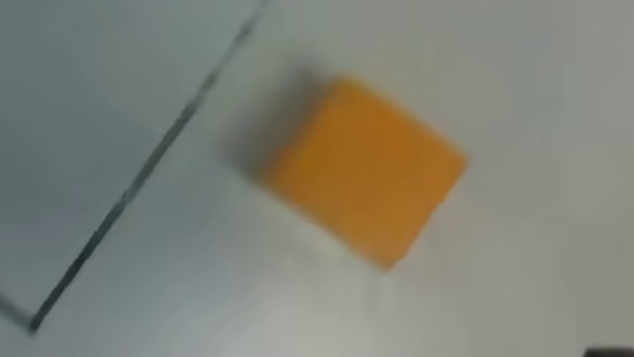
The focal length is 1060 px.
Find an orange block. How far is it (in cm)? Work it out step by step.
Location: (366, 172)
Opposite edges: (305, 128), (429, 215)
Size in pixels = √((429 − 305)² + (215 − 128)²) = 151 px
Physical size ≈ 4.3 cm
Distance from the camera = focal length × physical size ÷ size in pixels = 1060 × 4.3 ÷ 151 = 30.2 cm
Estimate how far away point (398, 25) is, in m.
0.343
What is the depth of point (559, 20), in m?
0.344
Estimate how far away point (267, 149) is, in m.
0.342
